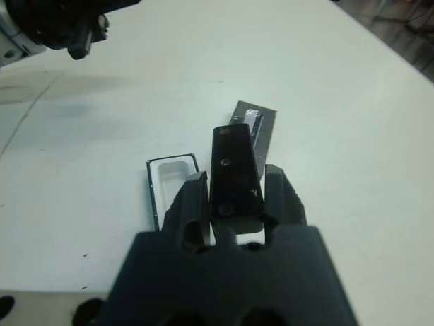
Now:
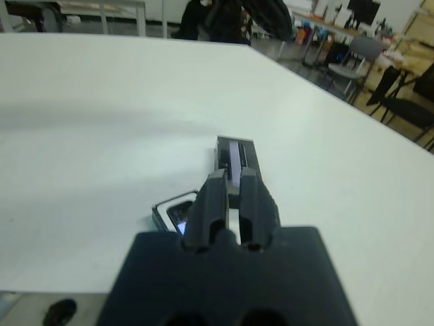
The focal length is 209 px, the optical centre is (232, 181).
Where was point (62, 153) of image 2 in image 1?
[96, 98]
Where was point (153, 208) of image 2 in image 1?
[147, 163]
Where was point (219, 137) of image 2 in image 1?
[241, 102]
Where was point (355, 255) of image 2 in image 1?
[350, 261]
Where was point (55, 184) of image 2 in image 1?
[82, 125]
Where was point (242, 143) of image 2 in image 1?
[263, 112]
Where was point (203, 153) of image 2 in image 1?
[222, 117]
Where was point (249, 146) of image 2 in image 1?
[269, 116]
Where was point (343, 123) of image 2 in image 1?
[414, 106]
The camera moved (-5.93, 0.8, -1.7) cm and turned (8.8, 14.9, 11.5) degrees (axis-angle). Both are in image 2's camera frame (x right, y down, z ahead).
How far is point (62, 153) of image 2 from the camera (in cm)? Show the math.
In image 1: (96, 98)
Lens distortion: small
With the camera's turn undone = (96, 98) rotated by (-8.8, -14.9, -11.5) degrees = (-5, 157)
Shift in x = -5 - 62 = -67 px
Pixels from centre = -5 - 232 = -237 px
Depth = (focal length * move right - pixels from centre * move ahead) / shift = (209 * (-5.93) - (-237) * (-1.7)) / (-67) = (-1239.37 - 402.9) / (-67) = -1642.27 / (-67) = 24.5 cm
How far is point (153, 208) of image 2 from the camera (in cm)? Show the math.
In image 1: (147, 163)
Lens distortion: small
With the camera's turn undone = (147, 163) rotated by (-8.8, -14.9, -11.5) degrees = (75, 221)
Shift in x = 75 - 153 = -78 px
Pixels from centre = 75 - 232 = -157 px
Depth = (focal length * move right - pixels from centre * move ahead) / shift = (209 * (-5.93) - (-157) * (-1.7)) / (-78) = (-1239.37 - 266.9) / (-78) = -1506.27 / (-78) = 19.3 cm
